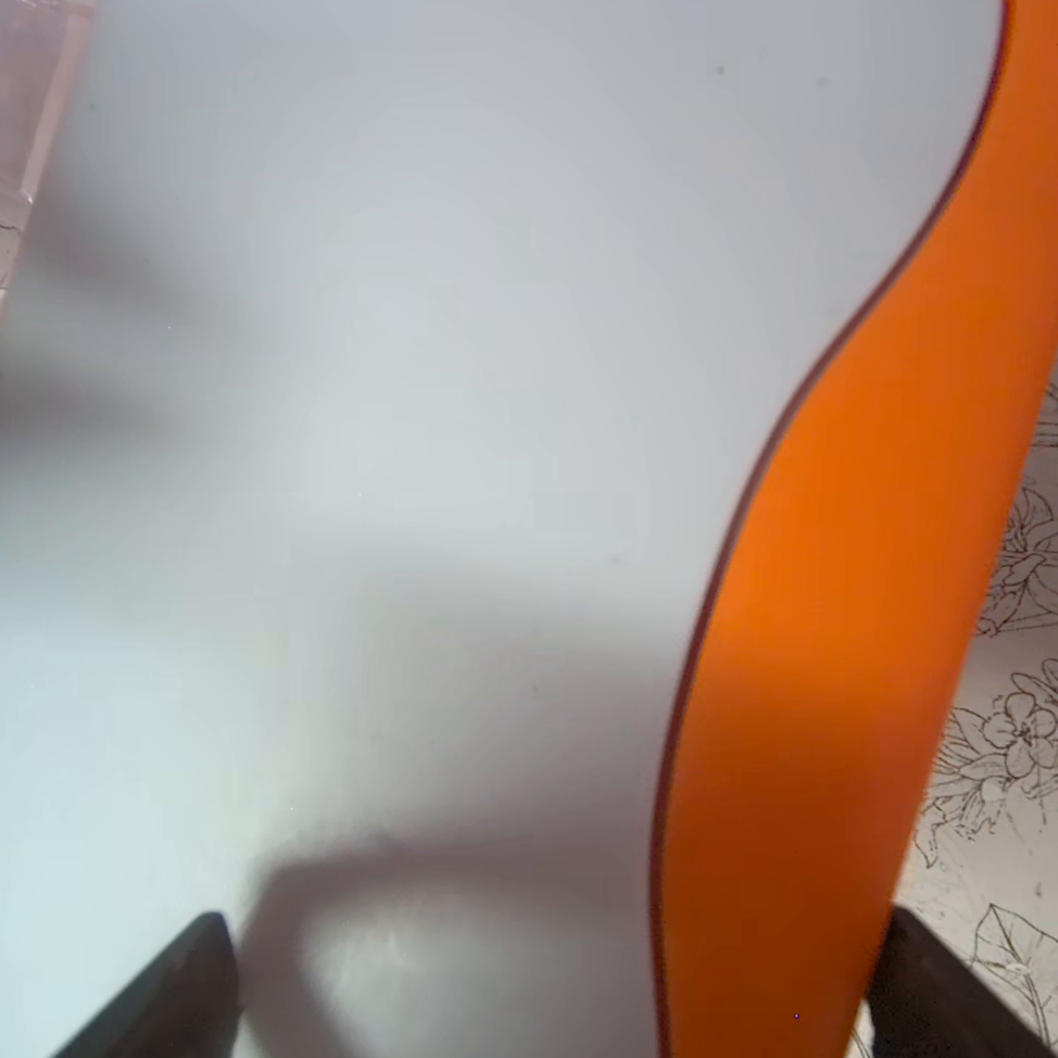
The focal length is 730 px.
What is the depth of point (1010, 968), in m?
0.211
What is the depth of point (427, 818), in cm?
9.1
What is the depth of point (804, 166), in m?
0.082
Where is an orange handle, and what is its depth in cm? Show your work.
Pixel: (910, 580)
Edge pixels: (745, 505), (990, 577)
Apparent size = sqrt((990 - 745)**2 + (577 - 505)**2) = 255 px
Real size ~ 2.8 cm
Distance = focal length * real size / apparent size = 730 * 2.8 / 255 = 8.0 cm
